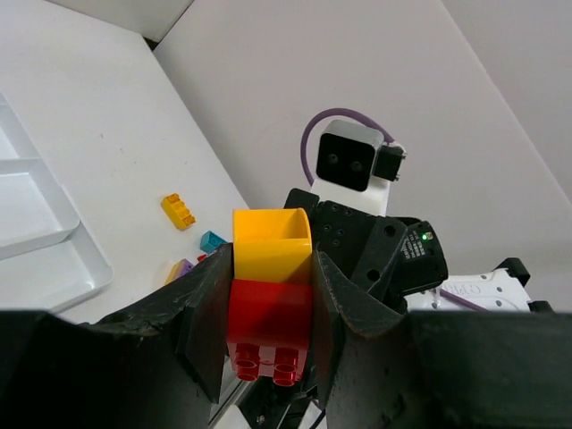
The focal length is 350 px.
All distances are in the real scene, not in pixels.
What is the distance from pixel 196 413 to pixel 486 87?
73.6 centimetres

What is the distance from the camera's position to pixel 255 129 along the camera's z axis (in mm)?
837

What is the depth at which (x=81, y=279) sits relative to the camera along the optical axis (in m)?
0.426

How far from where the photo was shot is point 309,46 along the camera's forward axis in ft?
2.443

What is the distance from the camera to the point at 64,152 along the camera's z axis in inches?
19.74

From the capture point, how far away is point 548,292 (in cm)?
67.2

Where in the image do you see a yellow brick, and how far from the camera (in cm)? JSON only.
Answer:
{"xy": [271, 246], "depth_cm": 14.1}

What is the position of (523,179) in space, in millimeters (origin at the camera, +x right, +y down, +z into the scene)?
(443, -72, 649)

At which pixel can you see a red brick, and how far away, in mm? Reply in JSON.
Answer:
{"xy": [268, 313], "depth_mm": 134}

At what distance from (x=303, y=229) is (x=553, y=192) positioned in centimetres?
68.6

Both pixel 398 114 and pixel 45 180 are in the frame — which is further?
pixel 398 114

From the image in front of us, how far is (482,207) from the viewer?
686 mm

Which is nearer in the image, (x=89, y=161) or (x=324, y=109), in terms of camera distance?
(x=89, y=161)

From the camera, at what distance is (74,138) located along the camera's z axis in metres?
0.529

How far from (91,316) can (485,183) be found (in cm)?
69.5

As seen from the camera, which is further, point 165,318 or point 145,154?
point 145,154

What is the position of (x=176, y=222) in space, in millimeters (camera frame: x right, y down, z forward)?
(-188, 8, 602)

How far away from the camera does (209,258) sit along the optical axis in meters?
0.129

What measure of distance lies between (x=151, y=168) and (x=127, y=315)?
1.981ft
